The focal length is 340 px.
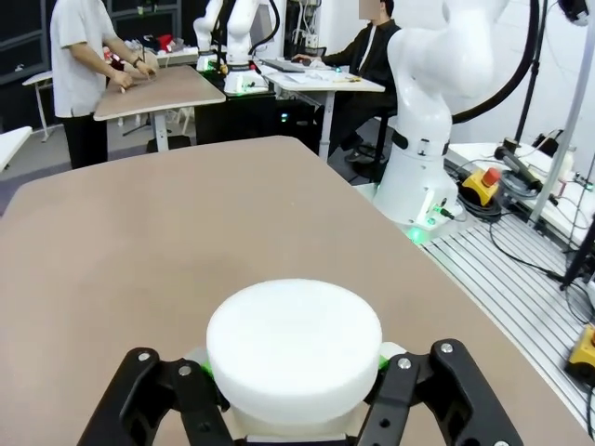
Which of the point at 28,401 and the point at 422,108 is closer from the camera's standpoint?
the point at 28,401

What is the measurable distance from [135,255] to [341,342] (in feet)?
1.115

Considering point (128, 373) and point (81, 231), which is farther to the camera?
point (81, 231)

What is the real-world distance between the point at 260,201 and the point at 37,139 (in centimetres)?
418.0

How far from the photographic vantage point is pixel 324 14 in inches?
142.54

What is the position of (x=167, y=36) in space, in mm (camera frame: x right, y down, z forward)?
(-1378, -2083, 3041)

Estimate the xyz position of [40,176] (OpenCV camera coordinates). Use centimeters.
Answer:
(-229.8, -48.1, 239.3)

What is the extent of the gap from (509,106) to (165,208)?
2.425 meters

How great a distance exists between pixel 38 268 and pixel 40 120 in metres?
4.343

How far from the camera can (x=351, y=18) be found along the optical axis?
3319mm

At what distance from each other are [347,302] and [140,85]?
1970 mm

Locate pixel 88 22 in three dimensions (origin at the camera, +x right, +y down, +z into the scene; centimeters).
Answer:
(-96.4, -96.5, 114.2)

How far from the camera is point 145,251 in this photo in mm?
376

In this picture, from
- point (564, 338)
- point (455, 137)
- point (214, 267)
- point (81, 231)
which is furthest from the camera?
point (455, 137)

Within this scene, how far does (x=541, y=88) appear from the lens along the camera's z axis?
1.666 metres

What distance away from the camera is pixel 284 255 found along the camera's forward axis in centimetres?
38.6

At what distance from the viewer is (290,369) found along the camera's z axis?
86 mm

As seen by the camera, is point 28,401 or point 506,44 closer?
point 28,401

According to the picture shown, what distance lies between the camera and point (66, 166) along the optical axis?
8.280ft

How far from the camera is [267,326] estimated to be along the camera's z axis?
10.0cm

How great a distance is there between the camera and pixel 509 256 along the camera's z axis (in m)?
0.621

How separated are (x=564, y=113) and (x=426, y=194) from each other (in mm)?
1855

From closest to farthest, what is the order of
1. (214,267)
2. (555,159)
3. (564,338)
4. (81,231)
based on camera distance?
(214,267) → (81,231) → (564,338) → (555,159)
